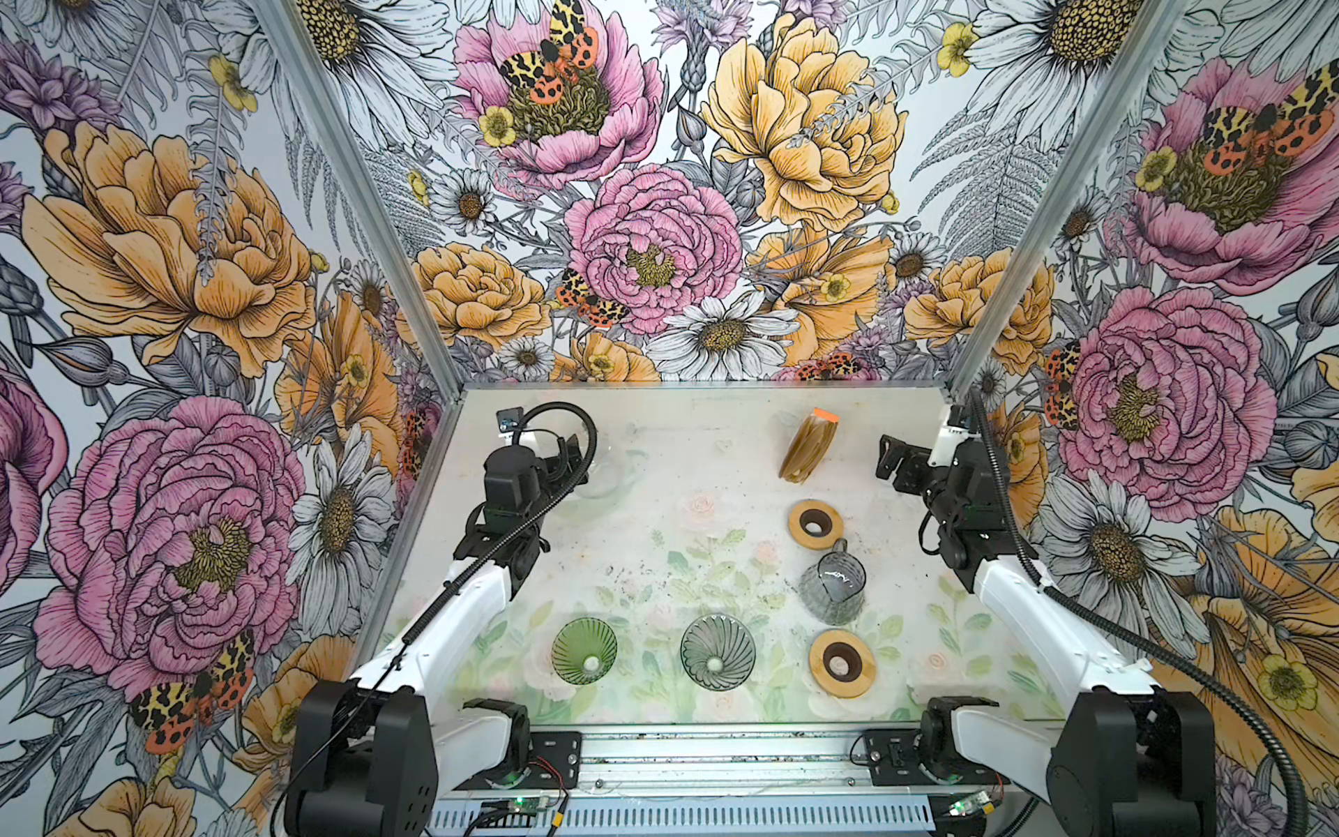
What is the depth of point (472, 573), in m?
0.55
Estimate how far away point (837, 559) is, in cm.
88.3
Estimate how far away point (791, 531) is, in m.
0.99
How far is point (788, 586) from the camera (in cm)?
92.6
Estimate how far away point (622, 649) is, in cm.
85.4
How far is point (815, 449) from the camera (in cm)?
103.4
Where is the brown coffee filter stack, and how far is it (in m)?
(810, 445), 1.044 m
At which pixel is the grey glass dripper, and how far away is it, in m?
(718, 652), 0.830 m
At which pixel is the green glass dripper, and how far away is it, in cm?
(585, 649), 81.8 cm
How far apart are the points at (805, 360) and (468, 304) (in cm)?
76.3
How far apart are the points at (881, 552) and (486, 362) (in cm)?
95.5
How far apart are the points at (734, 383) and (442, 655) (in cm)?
95.1
